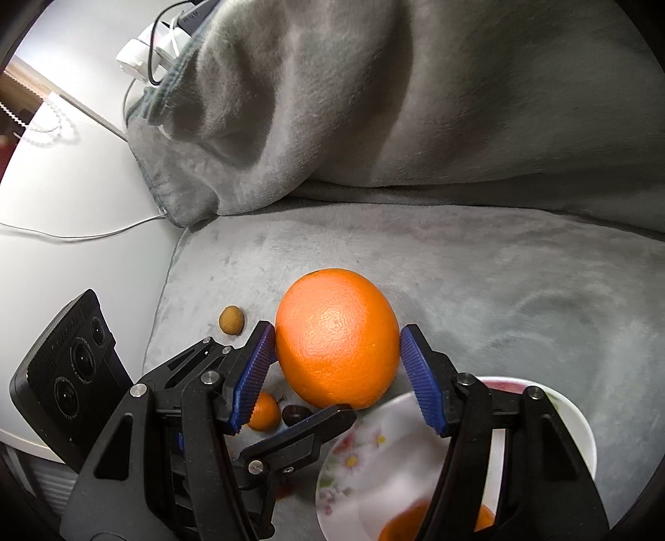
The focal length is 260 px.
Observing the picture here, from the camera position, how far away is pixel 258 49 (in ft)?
0.347

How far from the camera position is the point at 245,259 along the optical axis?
28.0cm

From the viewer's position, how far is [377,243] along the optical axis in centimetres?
20.2

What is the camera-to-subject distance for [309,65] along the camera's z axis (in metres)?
0.103

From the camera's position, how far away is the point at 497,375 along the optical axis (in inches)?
4.91

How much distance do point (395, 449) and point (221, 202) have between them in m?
0.327

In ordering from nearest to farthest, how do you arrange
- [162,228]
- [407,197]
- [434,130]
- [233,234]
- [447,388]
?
[447,388] < [434,130] < [407,197] < [233,234] < [162,228]

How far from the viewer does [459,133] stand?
11.0 cm

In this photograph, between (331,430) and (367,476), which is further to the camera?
(367,476)

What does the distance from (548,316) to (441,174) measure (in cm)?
11.8

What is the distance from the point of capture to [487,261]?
0.502ft

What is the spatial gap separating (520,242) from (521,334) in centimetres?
6.3

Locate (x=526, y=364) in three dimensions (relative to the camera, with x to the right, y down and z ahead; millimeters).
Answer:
(119, 63, 117)

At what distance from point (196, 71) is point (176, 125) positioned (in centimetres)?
5.0

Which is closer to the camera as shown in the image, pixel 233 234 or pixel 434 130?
pixel 434 130

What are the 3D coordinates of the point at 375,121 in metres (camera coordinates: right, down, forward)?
(0.023, -0.081, 0.130)

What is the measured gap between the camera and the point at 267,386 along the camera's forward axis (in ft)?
0.665

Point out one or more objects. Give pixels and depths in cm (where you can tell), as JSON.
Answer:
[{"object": "floral plate", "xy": [362, 462], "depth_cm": 12.6}, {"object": "white bowl", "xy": [582, 429]}, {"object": "large orange", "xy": [337, 346], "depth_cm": 10.3}, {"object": "tan oval fruit", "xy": [232, 319], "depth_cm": 23.7}]
